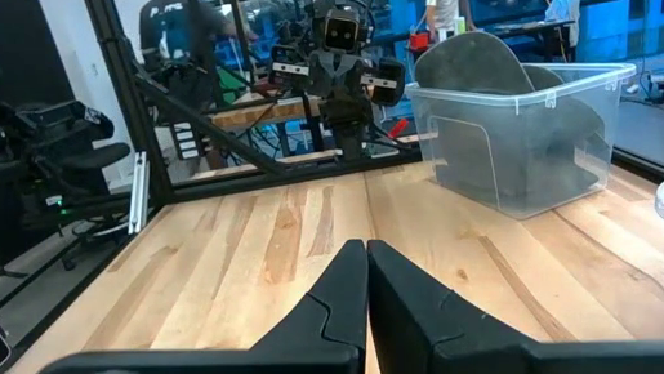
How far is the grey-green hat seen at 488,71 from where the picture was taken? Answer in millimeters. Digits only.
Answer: 531
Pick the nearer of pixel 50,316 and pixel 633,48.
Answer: pixel 50,316
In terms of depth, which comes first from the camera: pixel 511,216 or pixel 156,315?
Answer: pixel 156,315
